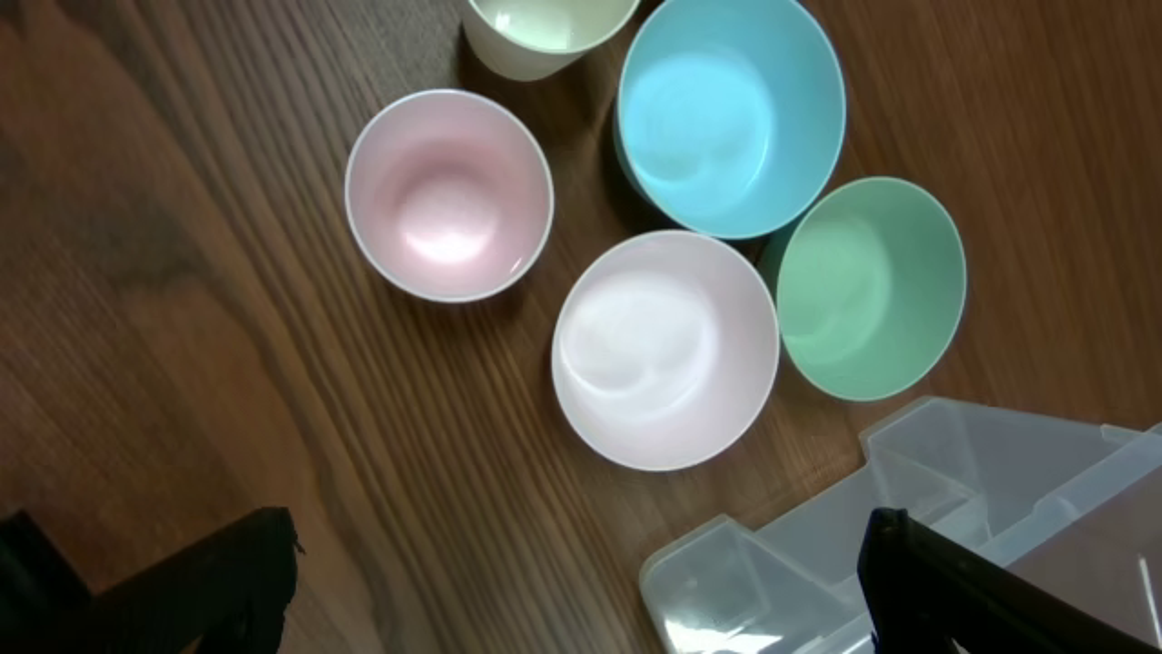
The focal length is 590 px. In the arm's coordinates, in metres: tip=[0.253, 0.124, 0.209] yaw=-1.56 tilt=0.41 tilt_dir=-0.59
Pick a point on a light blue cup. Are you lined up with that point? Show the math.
Light blue cup: pixel (732, 106)
Spot straight below the gripper: (479, 341)
Error right in the image ~ 0.138 m
Error up in the image ~ 0.129 m
Image right, in the arm's axes = (cos(yaw), sin(yaw)) = (cos(-1.56), sin(-1.56)) = (0.011, -1.000)
Image up, in the arm's axes = (-sin(yaw), cos(yaw)) = (1.000, 0.011)
Move = error right * image right + error up * image up = 0.138 * (0.011, -1.000) + 0.129 * (1.000, 0.011) = (0.131, -0.137) m
Goal = tip + move = (0.253, 0.124) + (0.131, -0.137) = (0.384, -0.013) m
Distance to move = sqrt(0.131**2 + (-0.137)**2) = 0.190 m
Lined up (within 0.02 m)? 0.190 >= 0.02, so no
